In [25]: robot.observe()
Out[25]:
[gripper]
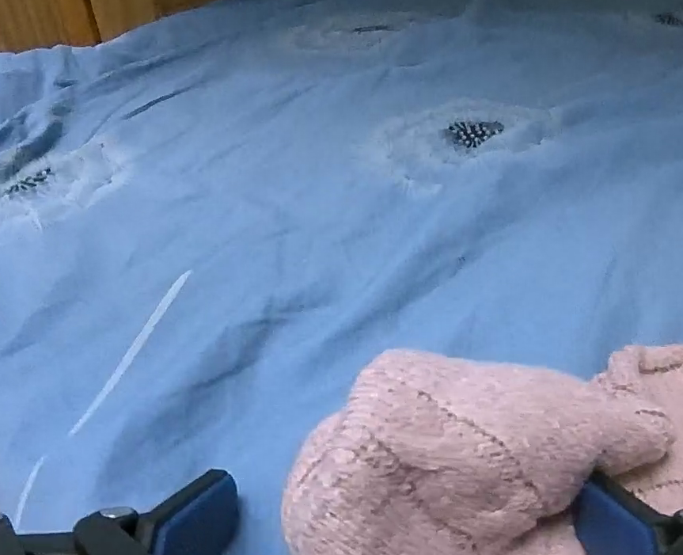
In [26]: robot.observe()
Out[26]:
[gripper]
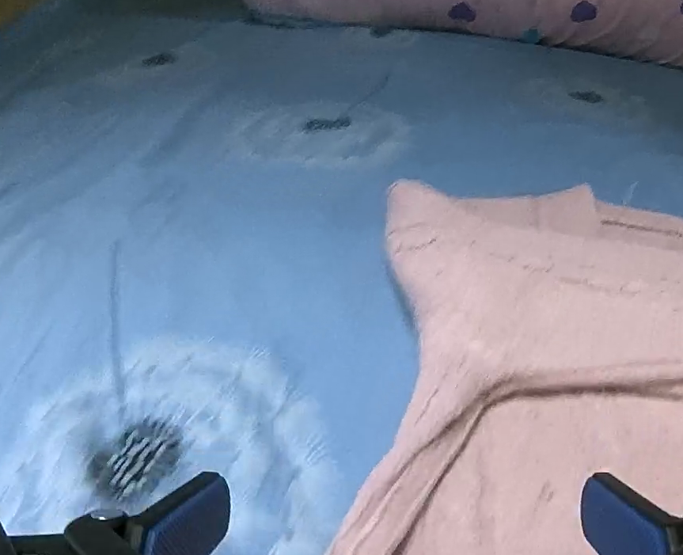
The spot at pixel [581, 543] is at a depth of 19.8 centimetres.
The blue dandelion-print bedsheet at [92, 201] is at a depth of 46.5 centimetres.
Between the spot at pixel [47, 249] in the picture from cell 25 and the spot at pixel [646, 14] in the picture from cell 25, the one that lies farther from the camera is the spot at pixel [646, 14] in the picture from cell 25.
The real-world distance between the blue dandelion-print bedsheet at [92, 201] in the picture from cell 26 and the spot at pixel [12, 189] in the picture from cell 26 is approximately 11.0 centimetres.
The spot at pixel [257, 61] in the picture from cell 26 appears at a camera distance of 77.7 centimetres.
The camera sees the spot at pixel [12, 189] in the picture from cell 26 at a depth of 49.6 centimetres.
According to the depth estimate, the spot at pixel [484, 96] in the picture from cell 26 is 65.2 centimetres from the camera.
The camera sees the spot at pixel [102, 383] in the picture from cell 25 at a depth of 19.8 centimetres.
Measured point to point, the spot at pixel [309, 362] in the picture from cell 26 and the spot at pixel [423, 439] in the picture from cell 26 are 8.7 centimetres apart.
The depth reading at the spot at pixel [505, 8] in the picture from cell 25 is 61.1 centimetres.
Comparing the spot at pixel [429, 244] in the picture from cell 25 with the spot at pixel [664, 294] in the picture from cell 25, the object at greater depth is the spot at pixel [429, 244] in the picture from cell 25.
